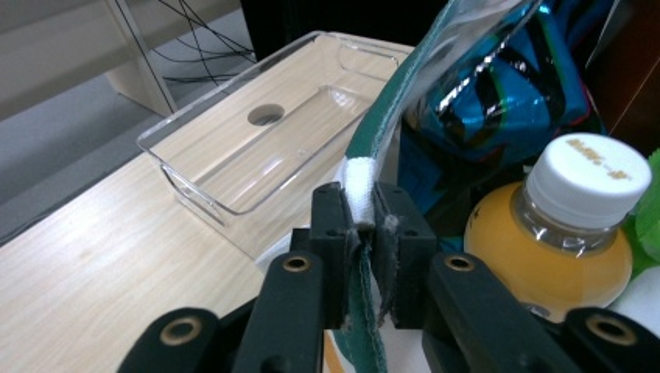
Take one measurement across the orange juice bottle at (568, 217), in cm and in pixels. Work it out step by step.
True size ≈ 5.2 cm
Endpoints: (526, 177), (629, 274)
Apparent size = √((629 − 526)² + (274 − 177)²) = 141 px
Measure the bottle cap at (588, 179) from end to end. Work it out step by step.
True size ≈ 3.3 cm
Endpoints: (562, 222), (614, 139)
Apparent size = √((614 − 562)² + (222 − 139)²) = 98 px
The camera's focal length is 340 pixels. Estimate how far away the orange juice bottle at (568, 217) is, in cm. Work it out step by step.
Distance from the camera = focal length × true size ÷ apparent size = 340 × 5.2 ÷ 141 = 12.5 cm
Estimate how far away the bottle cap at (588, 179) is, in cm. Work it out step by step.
Distance from the camera = focal length × true size ÷ apparent size = 340 × 3.3 ÷ 98 = 11.4 cm
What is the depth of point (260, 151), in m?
0.398
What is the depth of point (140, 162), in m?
0.405
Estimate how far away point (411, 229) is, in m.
0.081
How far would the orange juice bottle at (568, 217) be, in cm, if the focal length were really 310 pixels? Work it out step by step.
Distance from the camera = focal length × true size ÷ apparent size = 310 × 5.2 ÷ 141 = 11.4 cm
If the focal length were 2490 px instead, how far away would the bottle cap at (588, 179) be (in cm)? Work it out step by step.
Distance from the camera = focal length × true size ÷ apparent size = 2490 × 3.3 ÷ 98 = 83.8 cm
